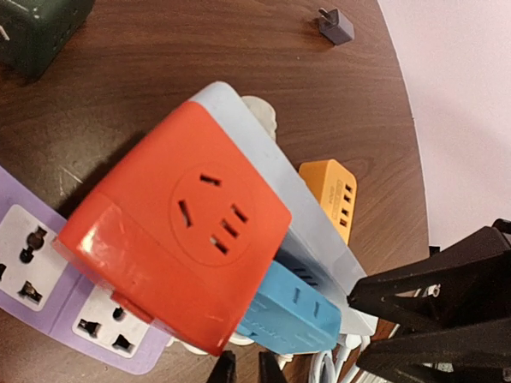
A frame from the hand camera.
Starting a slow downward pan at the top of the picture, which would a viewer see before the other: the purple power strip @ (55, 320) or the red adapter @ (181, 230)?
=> the red adapter
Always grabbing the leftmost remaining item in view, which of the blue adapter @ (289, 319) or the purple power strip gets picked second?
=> the blue adapter
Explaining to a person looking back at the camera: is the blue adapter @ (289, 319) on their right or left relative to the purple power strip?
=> left
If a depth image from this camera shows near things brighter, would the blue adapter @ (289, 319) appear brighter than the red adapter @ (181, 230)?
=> no
